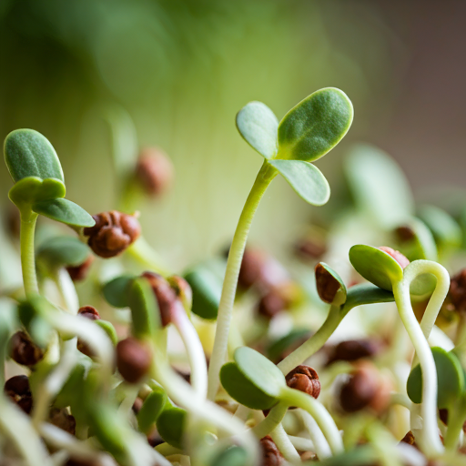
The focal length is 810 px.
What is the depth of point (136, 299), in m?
0.049
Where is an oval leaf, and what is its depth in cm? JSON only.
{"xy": [315, 126], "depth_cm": 5.3}
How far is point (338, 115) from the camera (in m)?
0.052
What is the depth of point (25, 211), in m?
0.052
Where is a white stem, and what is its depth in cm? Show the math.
Pixel: (426, 368)
Edges: (404, 278), (437, 453)
Size in the image = √((437 − 404)² + (453 − 278)²) = 178 px
True size ≈ 1.1 cm
Depth = focal length × true size / size in the image = 810 × 1.1 / 178 = 5.0 cm
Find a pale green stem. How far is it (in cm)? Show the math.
Pixel: (233, 277)
Edges: (207, 397), (266, 160)
Size in the image = √((266 − 207)² + (397 − 160)²) = 244 px
True size ≈ 1.7 cm
Depth = focal length × true size / size in the image = 810 × 1.7 / 244 = 5.6 cm
